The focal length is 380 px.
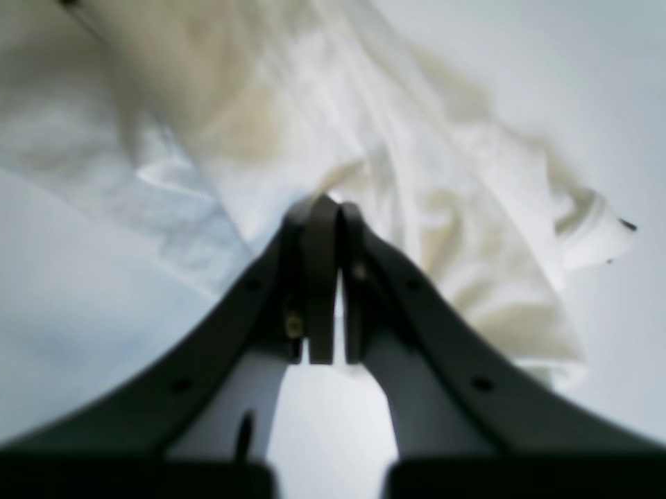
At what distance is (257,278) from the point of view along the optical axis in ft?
0.28

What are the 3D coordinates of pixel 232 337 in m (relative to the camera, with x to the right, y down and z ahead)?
(-0.018, 0.016, 0.067)

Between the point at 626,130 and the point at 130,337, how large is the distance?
0.25m

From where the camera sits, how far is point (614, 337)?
200 mm

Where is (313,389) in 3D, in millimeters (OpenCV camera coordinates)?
(-9, 67, 183)

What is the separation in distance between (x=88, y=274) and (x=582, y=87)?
9.24 inches

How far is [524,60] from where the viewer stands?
0.17 meters

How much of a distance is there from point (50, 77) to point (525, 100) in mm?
197

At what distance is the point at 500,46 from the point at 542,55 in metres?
0.02

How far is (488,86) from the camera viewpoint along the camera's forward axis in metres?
0.17

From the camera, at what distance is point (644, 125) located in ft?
0.59

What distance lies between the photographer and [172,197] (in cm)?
15.8

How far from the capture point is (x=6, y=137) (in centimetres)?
14.6

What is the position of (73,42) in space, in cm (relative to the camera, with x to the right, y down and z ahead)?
(-10.0, -8.0, 14.6)

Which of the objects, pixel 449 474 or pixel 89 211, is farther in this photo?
pixel 89 211

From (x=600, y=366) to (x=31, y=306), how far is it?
276 mm

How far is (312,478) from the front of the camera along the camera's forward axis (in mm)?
190

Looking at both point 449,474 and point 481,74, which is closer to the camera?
point 449,474

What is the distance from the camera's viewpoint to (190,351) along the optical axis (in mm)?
64

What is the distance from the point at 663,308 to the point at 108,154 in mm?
280
